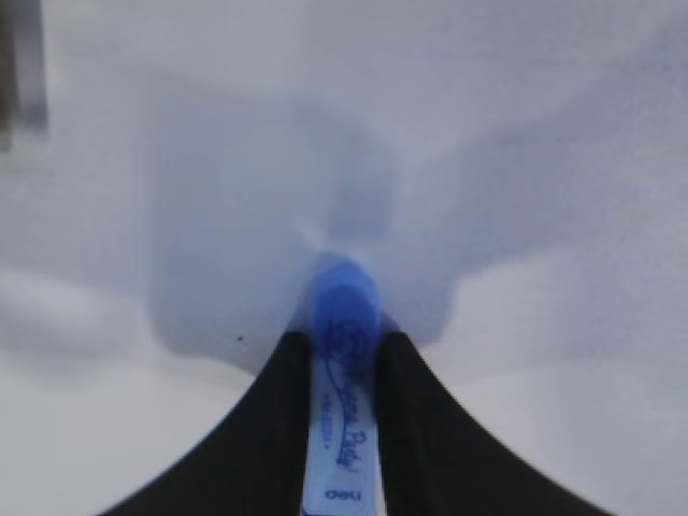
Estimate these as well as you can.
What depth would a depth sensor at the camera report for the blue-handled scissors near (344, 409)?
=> About 11.0 centimetres.
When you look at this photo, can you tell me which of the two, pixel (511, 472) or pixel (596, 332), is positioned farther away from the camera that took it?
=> Pixel (596, 332).
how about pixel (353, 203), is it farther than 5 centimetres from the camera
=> Yes
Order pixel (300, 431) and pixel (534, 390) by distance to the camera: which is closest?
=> Looks like pixel (300, 431).
